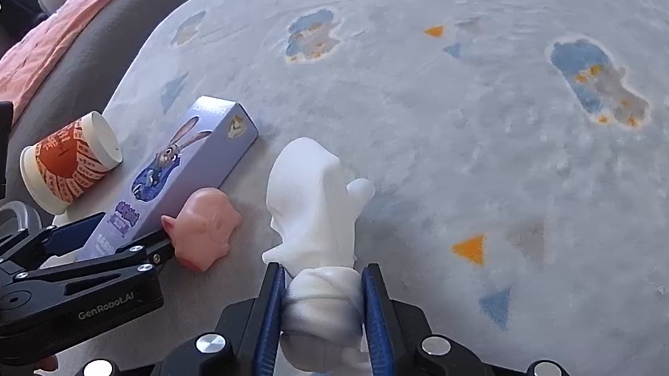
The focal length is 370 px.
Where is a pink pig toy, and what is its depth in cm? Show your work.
Position in the image: (199, 233)
Endpoints: (184, 204), (223, 255)
Size in the image = √((223 - 184)² + (255 - 204)²) = 64 px
Actual size ≈ 3.5 cm
Depth = focal length · actual size / size in the image = 370 · 3.5 / 64 = 20.2 cm
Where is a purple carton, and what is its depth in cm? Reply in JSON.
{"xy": [216, 131], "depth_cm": 22.2}
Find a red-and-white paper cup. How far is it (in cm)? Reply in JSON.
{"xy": [60, 167], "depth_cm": 25.4}
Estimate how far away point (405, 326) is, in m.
0.09
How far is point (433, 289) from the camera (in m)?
0.15
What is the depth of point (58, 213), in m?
0.27
